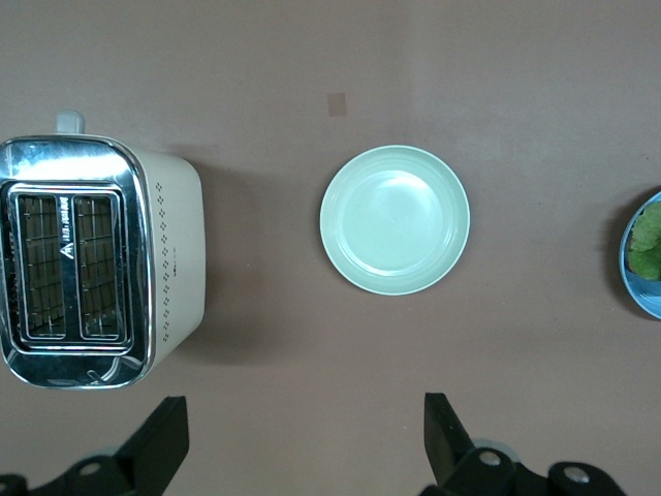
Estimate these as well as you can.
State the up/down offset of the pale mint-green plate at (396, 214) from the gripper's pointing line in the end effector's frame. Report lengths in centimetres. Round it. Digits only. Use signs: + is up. 8
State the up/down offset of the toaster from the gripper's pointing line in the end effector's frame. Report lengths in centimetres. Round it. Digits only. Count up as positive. 7
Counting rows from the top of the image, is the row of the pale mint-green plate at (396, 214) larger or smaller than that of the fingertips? smaller
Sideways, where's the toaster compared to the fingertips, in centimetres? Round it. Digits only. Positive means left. 23
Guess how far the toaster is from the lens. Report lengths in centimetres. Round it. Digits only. 41
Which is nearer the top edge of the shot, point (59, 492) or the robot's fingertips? the robot's fingertips
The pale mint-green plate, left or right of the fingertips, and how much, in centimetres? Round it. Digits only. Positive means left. -9
